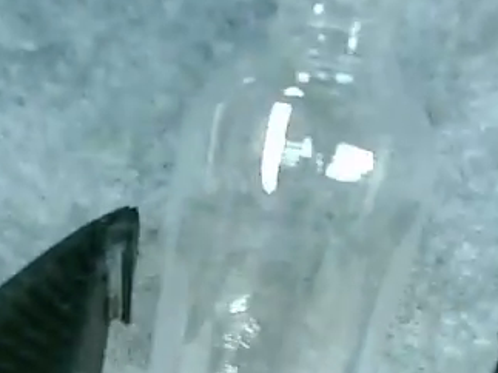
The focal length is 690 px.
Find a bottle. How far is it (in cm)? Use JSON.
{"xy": [299, 193], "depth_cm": 14.0}
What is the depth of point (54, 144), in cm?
13.8
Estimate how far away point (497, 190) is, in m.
0.138
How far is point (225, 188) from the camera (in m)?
0.141
